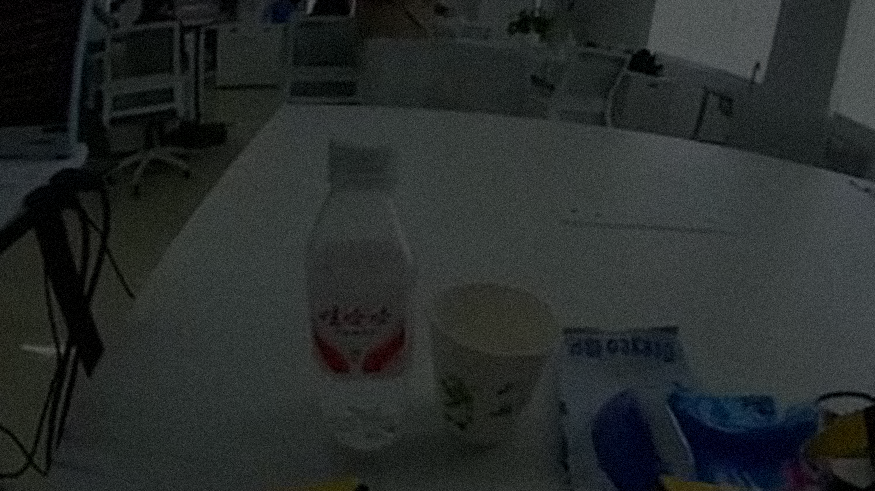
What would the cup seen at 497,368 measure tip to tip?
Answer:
0.097 meters
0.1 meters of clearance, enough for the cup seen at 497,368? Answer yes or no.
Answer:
yes
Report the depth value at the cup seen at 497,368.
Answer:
0.249 meters
